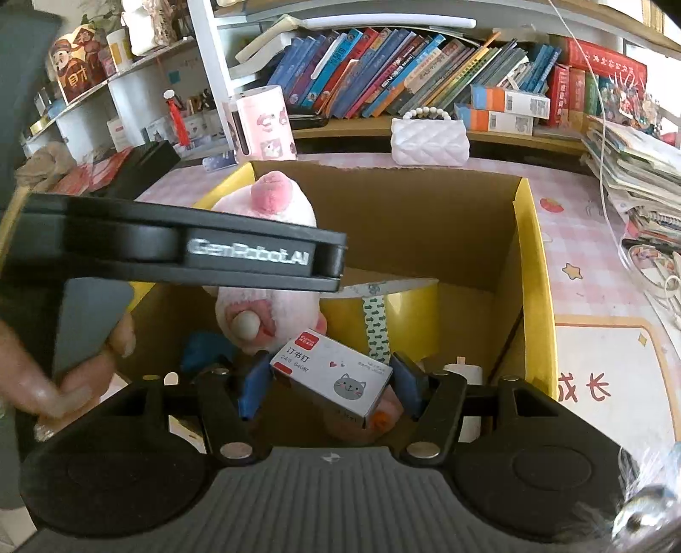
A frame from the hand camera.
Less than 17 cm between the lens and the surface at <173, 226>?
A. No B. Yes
B.
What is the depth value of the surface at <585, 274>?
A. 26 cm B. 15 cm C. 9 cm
A.
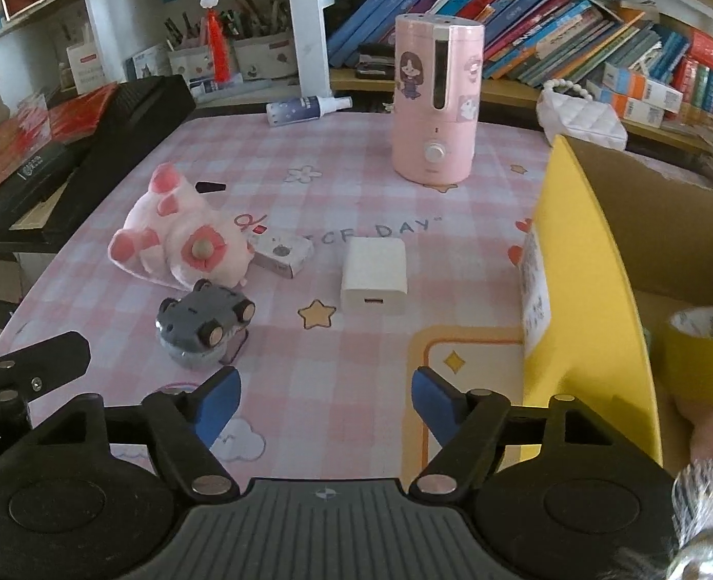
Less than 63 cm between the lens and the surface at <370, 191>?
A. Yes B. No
A.
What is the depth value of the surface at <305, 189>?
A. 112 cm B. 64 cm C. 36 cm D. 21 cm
C.
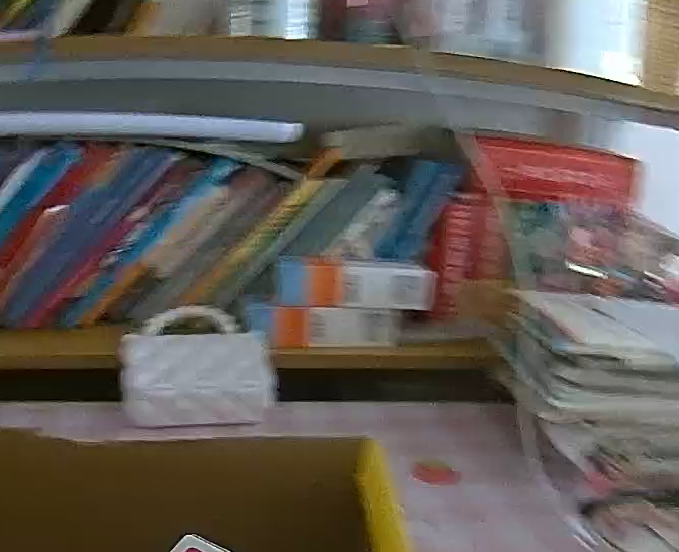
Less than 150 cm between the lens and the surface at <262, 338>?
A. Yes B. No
A.
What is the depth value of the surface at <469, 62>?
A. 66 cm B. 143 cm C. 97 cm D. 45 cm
A.
